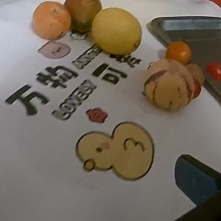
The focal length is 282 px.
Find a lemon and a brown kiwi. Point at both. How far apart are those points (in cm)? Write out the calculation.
Lemon: pixel (116, 30), depth ≈ 31.1 cm
Brown kiwi: pixel (82, 10), depth ≈ 34.2 cm
Gap across the image ≈ 5.0 cm
Depth gap = 34.2 − 31.1 = 3.1 cm
Distance = √(gap across the image² + depth gap²) = √(5.0² + 3.1²) = 5.9 cm
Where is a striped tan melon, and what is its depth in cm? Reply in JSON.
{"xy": [168, 84], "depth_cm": 25.2}
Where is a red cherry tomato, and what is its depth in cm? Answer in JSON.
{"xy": [215, 71], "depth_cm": 33.0}
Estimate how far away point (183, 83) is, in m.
0.251
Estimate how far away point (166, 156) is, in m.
0.225
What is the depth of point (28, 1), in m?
0.422
